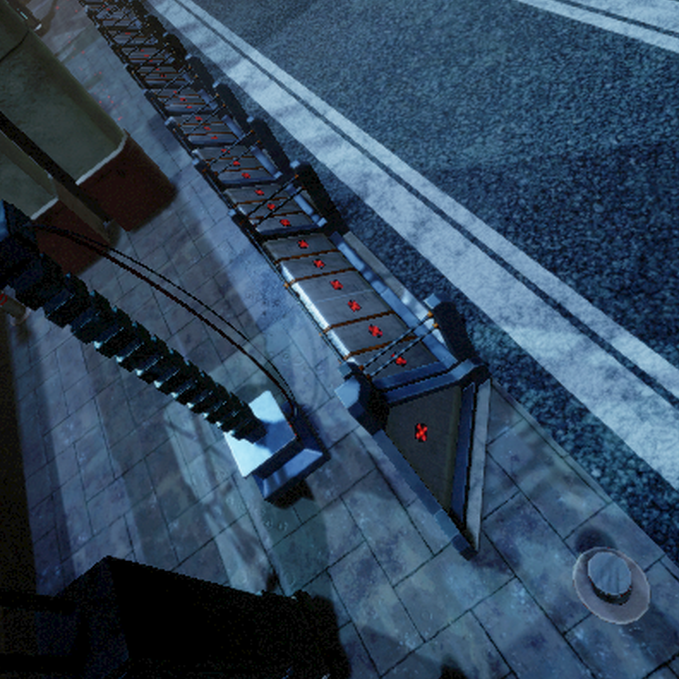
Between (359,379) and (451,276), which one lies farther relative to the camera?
(451,276)

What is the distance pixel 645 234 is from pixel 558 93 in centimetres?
219

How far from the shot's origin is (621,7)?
6519 mm

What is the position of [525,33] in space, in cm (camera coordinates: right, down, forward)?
(241, -400, 693)

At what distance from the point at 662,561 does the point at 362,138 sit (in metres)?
5.47

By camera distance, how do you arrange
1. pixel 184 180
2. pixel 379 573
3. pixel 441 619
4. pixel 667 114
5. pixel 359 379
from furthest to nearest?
pixel 184 180
pixel 667 114
pixel 379 573
pixel 441 619
pixel 359 379

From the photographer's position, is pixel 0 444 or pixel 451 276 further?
pixel 0 444

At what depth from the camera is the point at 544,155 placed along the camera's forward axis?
5976 mm

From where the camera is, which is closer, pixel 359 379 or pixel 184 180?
pixel 359 379

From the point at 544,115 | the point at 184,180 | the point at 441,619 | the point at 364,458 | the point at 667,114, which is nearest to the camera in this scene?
the point at 441,619

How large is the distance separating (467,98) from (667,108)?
2.16 meters

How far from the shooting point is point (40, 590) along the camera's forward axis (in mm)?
5854

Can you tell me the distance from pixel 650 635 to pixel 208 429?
13.2ft

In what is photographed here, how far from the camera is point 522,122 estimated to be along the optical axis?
629 centimetres

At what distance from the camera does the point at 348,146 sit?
23.6 ft

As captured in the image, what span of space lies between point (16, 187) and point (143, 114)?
3919mm

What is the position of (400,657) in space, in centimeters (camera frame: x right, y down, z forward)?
(41, 229, 447)

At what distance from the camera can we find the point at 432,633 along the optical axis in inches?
175

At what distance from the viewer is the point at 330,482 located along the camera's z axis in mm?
5237

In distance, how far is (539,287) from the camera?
5333 mm

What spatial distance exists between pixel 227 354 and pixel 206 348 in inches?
12.9

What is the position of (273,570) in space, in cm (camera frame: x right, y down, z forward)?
(-60, 197, 508)

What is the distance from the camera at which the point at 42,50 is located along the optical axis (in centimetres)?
591
